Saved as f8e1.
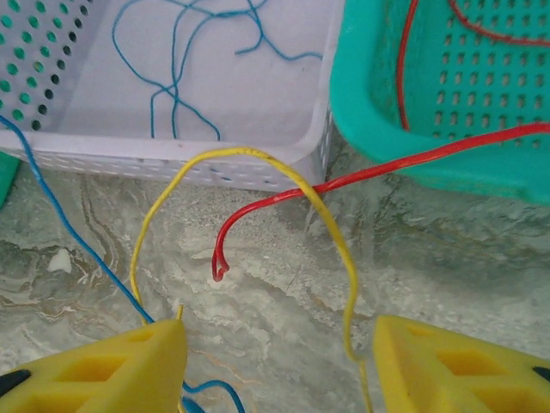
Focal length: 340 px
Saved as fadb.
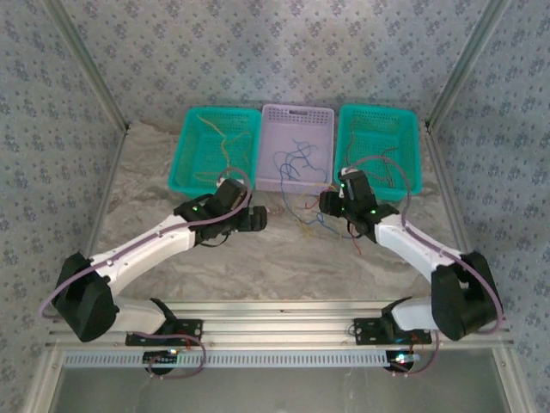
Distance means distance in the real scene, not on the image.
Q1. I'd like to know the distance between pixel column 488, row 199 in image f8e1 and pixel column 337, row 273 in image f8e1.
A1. 98 mm

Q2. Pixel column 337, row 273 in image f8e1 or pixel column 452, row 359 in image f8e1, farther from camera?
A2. pixel column 337, row 273 in image f8e1

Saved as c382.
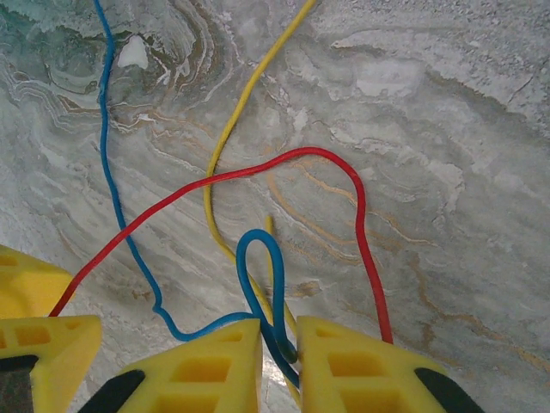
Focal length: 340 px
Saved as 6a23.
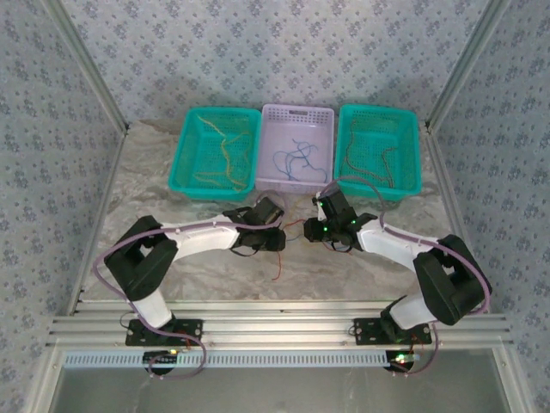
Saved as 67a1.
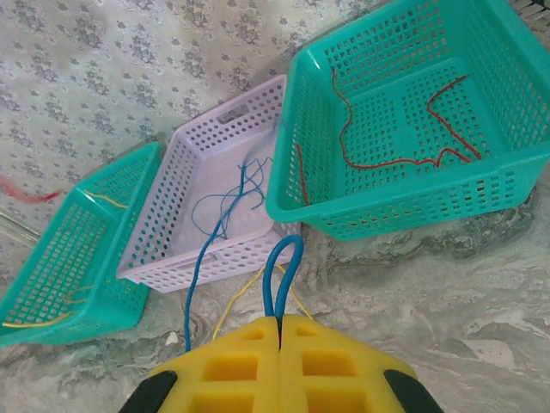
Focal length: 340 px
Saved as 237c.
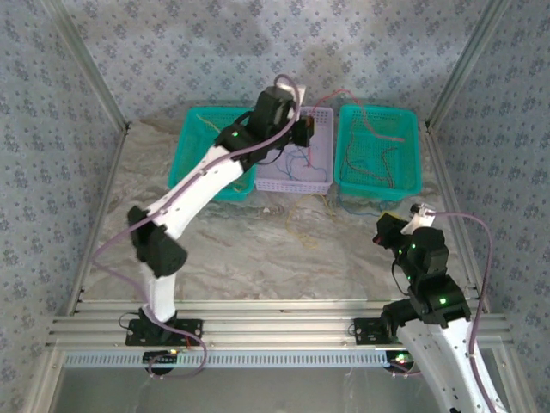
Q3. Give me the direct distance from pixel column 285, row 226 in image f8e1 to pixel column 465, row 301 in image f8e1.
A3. 110 mm

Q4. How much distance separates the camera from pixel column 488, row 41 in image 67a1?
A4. 378 mm

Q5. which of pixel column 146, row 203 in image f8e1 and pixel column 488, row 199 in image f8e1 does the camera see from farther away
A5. pixel column 146, row 203 in image f8e1

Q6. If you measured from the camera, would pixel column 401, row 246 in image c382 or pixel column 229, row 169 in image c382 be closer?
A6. pixel column 401, row 246 in image c382

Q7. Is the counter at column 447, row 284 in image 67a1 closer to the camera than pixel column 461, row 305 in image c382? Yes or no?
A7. no

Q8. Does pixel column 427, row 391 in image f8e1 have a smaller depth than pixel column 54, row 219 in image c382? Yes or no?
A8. yes

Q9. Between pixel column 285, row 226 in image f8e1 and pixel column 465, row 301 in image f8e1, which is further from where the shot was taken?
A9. pixel column 285, row 226 in image f8e1

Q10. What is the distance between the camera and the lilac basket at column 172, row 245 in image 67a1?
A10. 562 mm

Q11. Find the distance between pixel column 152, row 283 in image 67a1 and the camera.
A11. 477 mm

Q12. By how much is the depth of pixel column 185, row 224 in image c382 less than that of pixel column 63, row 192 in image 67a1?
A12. 644 mm

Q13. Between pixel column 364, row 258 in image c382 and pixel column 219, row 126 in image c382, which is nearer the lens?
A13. pixel column 364, row 258 in image c382

